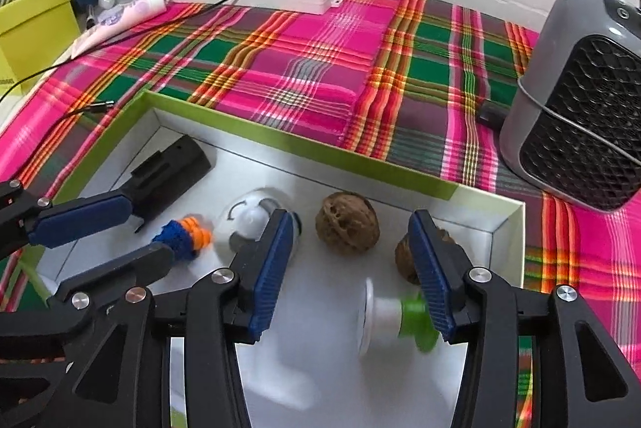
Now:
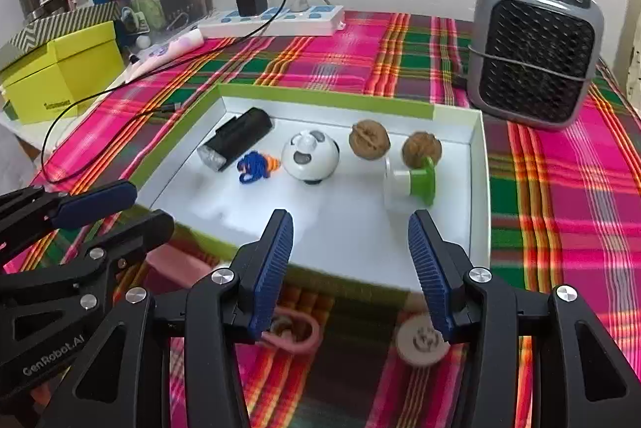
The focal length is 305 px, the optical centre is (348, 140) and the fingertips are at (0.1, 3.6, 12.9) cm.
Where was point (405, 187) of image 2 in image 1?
[392, 328]
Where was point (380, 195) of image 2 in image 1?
[353, 322]
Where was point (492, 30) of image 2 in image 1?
[565, 75]
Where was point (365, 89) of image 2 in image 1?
[355, 113]
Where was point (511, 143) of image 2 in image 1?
[544, 231]
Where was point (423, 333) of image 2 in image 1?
out of view
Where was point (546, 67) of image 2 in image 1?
[618, 144]
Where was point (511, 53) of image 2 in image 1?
[579, 114]
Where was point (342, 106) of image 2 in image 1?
[315, 158]
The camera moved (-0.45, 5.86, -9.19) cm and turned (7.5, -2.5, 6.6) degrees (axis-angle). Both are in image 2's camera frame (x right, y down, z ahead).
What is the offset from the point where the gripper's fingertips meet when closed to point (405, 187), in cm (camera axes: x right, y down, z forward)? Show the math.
Same point in image 1: (392, 328)
Lens distortion: too large to triangulate
Estimated depth ≈ 18.5 cm
Right of the camera ≈ 3.6 cm
Down from the camera ≈ 2.9 cm
Offset = (right, down, depth) - fingertips = (3.6, 2.9, 18.5) - (0.1, 3.6, 12.9) = (3.5, -0.7, 5.6) cm
If I closed now, would that point be between the fingertips? no
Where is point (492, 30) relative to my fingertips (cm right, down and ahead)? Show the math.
Same point in image 1: (565, 75)
Lens distortion: too large to triangulate
Estimated depth ≈ 21.3 cm
Right of the camera ≈ 11.6 cm
Down from the camera ≈ -8.8 cm
Offset = (right, down, depth) - fingertips = (11.6, -8.8, 21.3) - (0.1, 3.6, 12.9) = (11.5, -12.4, 8.4) cm
If I closed now, would that point be between the fingertips? no
